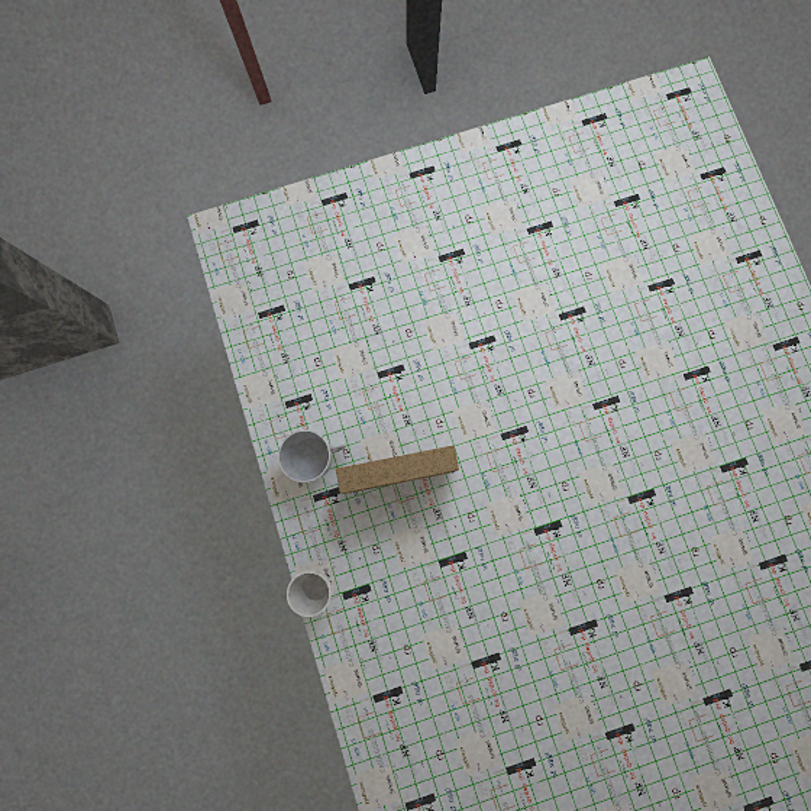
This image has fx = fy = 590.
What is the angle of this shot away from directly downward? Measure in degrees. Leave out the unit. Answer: 8
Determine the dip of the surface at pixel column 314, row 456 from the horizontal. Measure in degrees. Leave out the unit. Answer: 0
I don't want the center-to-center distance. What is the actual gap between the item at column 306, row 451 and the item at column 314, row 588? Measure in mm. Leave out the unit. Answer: 152
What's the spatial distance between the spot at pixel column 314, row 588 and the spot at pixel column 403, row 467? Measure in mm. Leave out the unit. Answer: 309
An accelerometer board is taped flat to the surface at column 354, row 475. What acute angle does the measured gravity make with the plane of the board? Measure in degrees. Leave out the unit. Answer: 90
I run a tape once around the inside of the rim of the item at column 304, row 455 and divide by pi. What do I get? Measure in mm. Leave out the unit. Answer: 87
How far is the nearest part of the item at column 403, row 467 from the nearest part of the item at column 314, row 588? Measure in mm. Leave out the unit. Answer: 142
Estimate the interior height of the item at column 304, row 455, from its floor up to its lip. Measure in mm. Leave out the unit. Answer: 81
